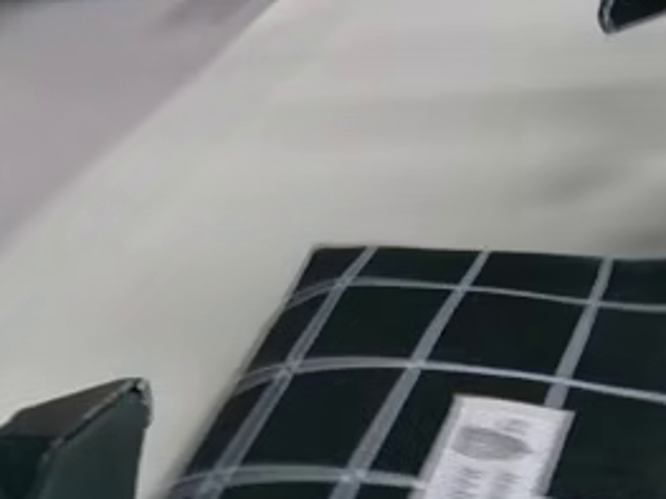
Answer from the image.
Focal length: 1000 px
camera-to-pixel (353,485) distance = 21 centimetres
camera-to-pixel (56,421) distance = 9 centimetres
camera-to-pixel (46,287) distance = 37 centimetres
